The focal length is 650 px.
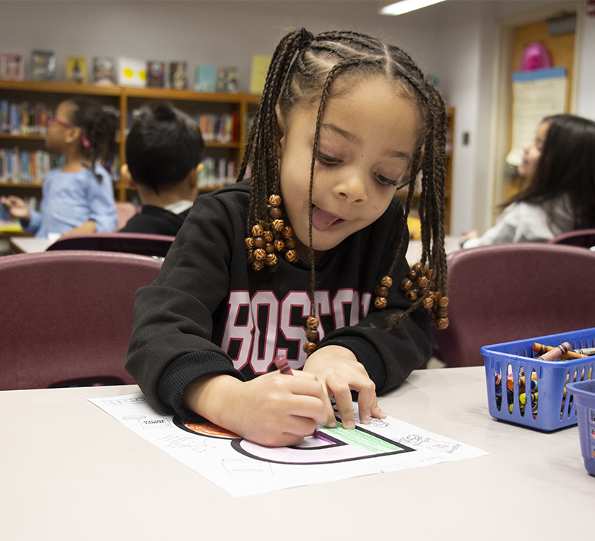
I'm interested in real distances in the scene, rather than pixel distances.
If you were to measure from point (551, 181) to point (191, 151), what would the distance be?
1.40 meters

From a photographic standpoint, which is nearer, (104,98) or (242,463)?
(242,463)

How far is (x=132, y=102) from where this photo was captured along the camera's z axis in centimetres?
597

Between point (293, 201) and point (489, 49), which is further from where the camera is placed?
point (489, 49)

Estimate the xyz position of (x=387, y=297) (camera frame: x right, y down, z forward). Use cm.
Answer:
(13, 4, 96)

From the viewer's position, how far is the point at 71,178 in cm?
366

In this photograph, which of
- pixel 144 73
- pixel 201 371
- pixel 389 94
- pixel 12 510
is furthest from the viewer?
pixel 144 73

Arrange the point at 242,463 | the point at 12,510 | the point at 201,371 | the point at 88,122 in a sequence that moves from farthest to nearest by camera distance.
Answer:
1. the point at 88,122
2. the point at 201,371
3. the point at 242,463
4. the point at 12,510

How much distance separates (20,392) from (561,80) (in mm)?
5726

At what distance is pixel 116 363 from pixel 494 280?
76 cm

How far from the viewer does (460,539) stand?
421 millimetres

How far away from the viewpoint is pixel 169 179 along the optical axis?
2.23 meters

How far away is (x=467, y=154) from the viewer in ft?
21.0

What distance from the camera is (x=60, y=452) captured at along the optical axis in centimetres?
56

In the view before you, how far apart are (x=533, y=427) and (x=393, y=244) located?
440 millimetres

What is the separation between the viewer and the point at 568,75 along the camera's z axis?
5473 mm

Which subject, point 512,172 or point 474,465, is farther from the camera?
point 512,172

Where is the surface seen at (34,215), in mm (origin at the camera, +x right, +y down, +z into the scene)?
(-1580, -328, 3885)

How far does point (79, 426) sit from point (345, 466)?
269mm

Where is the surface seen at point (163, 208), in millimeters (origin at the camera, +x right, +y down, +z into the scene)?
(-427, -198, 2066)

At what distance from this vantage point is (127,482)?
50cm

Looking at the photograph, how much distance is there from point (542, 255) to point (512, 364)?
72cm

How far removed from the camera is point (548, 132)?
8.32 ft
